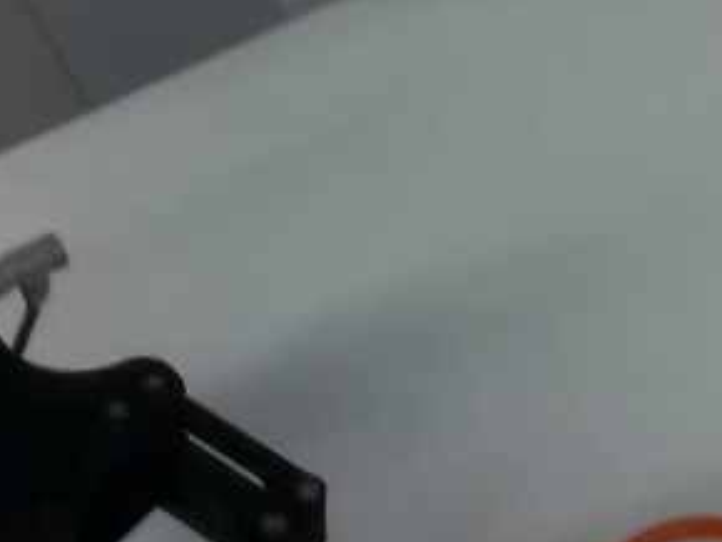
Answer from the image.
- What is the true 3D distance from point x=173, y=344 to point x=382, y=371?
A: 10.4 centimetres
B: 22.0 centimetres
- A: 10.4 centimetres
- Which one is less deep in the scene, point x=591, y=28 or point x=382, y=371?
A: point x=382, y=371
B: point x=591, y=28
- A: point x=382, y=371
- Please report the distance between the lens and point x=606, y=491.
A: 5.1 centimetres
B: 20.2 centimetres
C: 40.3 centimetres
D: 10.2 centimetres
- C: 40.3 centimetres
